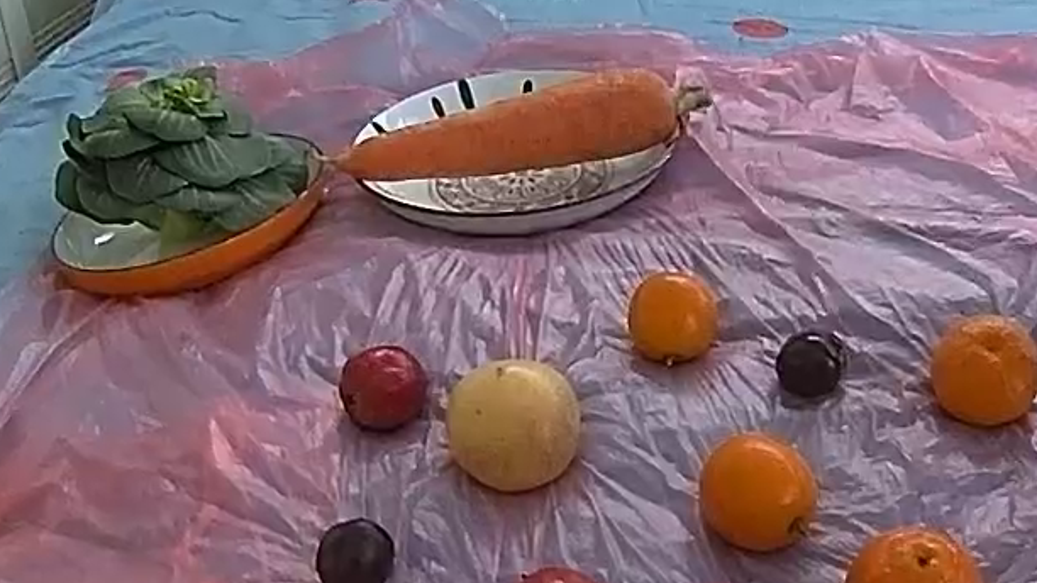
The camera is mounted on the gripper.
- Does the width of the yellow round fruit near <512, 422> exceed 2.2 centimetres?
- Yes.
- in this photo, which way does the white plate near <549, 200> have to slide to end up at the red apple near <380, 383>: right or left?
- Left.
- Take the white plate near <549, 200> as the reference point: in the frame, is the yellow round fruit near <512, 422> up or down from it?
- Down.
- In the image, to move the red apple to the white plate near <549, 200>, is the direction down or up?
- Up.
